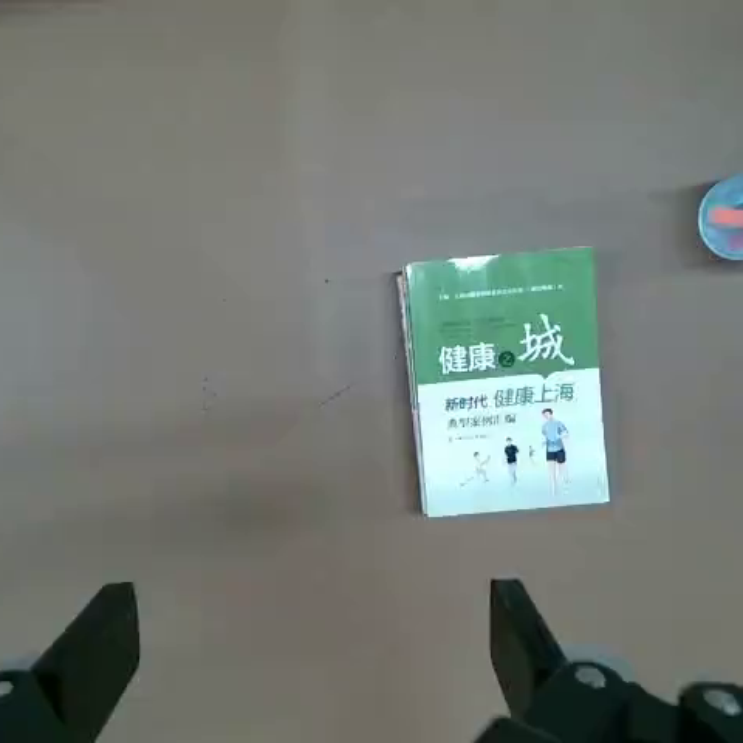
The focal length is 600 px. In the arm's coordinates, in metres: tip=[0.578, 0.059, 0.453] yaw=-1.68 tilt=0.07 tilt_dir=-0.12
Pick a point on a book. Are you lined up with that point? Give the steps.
Book: at (499, 328)
Spot straight below the gripper: (345, 406)
Error right in the image ≈ 0.144 m
Error up in the image ≈ 0.075 m
Image right, in the arm's axes = (cos(yaw), sin(yaw)) = (cos(-1.68), sin(-1.68)) = (-0.109, -0.994)
Image up, in the arm's axes = (-sin(yaw), cos(yaw)) = (0.994, -0.109)
Move = error right × image right + error up × image up = 0.144 × (-0.109, -0.994) + 0.075 × (0.994, -0.109) = (0.059, -0.151) m
Target = tip + move = (0.578, 0.059) + (0.059, -0.151) = (0.637, -0.092) m
Length of the move = √(0.059² + (-0.151)²) = 0.162 m
Lined up (within 0.02 m)? 0.162 ≥ 0.02, so no
